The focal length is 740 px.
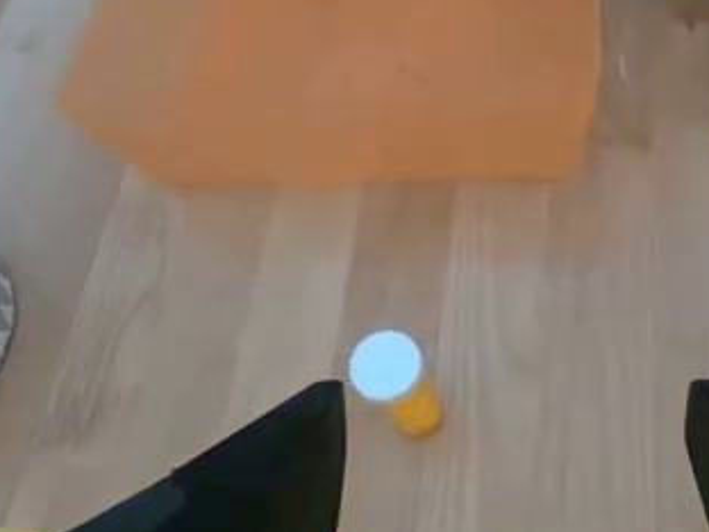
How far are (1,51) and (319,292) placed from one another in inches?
11.87

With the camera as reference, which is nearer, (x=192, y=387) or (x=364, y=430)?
(x=364, y=430)

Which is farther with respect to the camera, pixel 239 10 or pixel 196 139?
pixel 239 10

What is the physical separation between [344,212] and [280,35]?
0.446 ft

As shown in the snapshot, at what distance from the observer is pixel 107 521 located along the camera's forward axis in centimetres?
6.9

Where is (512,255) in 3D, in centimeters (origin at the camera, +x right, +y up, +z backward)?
(7.4, 0.5, -33.6)

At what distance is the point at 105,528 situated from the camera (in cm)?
6.7

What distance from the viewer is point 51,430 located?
1.190 ft

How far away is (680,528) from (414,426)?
0.362 feet

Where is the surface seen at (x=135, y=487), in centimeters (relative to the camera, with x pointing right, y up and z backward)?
(-9.5, -9.8, -33.6)

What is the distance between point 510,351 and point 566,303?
3.3cm

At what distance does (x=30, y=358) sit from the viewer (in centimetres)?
38.7

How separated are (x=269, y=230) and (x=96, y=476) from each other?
0.139m

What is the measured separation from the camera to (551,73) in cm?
37.7

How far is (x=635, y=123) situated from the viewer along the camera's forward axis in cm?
35.0

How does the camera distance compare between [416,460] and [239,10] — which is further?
[239,10]

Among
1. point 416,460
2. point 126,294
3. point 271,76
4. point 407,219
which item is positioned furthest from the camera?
point 271,76

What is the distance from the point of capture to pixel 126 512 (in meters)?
0.070

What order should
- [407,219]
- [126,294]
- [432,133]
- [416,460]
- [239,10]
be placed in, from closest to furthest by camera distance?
[416,460] → [432,133] → [407,219] → [126,294] → [239,10]

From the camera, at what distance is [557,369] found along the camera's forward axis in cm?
30.4

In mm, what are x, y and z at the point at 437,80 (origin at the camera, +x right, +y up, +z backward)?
(46, 100, -397)

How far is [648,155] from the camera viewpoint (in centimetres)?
33.9

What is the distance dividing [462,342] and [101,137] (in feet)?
0.666
